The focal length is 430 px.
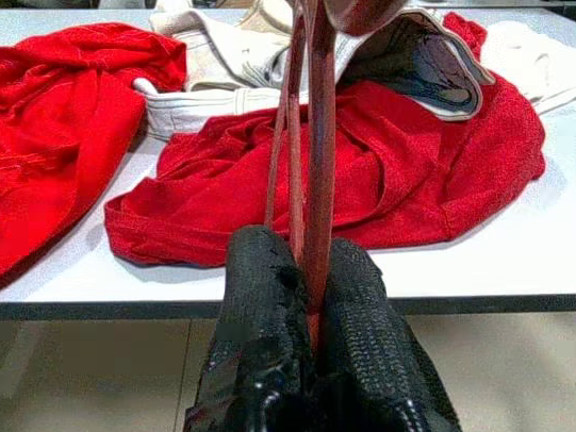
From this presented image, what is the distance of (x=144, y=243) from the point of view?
24.4cm

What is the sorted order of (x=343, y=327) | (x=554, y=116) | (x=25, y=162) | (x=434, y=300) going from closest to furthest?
1. (x=343, y=327)
2. (x=434, y=300)
3. (x=25, y=162)
4. (x=554, y=116)

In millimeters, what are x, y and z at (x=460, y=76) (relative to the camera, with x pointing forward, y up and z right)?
(331, 107, 131)

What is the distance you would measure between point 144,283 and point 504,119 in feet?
0.900

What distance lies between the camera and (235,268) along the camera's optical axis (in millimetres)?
72

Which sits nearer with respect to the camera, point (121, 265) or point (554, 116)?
point (121, 265)

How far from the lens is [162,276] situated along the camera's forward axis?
0.247 metres

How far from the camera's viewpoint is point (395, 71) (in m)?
0.371

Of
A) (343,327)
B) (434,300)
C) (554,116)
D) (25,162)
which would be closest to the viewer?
(343,327)

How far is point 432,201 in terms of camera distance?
0.290 meters

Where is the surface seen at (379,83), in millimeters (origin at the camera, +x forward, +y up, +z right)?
(361, 111, 76)

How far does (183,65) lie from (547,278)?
1.163 ft

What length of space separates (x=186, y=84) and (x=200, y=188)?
0.181m

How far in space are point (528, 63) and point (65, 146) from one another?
0.455 m

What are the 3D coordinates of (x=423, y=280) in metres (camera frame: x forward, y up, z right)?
(0.251, -0.038, 0.078)

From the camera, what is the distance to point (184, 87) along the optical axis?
1.341 feet

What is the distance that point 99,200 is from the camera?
30.1cm

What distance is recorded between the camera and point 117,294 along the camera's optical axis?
236 millimetres

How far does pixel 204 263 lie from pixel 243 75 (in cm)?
23.9

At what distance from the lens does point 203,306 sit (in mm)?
236

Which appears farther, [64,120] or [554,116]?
[554,116]

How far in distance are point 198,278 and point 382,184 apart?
0.435 feet
